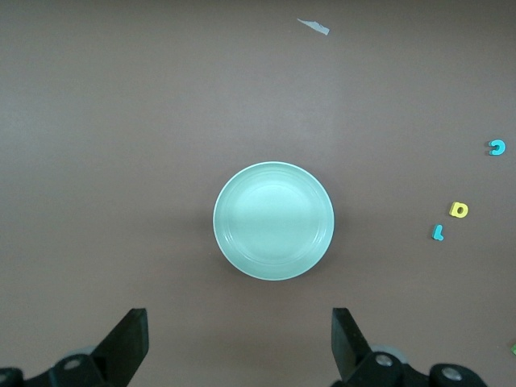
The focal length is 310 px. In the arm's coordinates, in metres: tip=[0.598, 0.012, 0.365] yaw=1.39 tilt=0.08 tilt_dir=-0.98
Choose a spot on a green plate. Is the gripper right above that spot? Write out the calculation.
Green plate: at (272, 213)
Going straight down, the gripper lands at: (266, 203)
Gap right in the image: about 0.010 m
Gap up in the image: about -0.017 m
Image right, in the arm's axes = (cos(yaw), sin(yaw)) = (cos(1.39), sin(1.39)) = (0.180, 0.984)
Image up, in the arm's axes = (-sin(yaw), cos(yaw)) = (-0.984, 0.180)
Move = gap right * image right + gap up * image up = 0.010 * (0.180, 0.984) + (-0.017) * (-0.984, 0.180) = (0.019, 0.007) m
Goal = tip + move = (0.598, 0.012) + (0.019, 0.007) = (0.617, 0.019) m
Length of the move = sqrt(0.019^2 + 0.007^2) = 0.02025 m
Lined up (within 0.02 m)? 0.02025 >= 0.02, so no
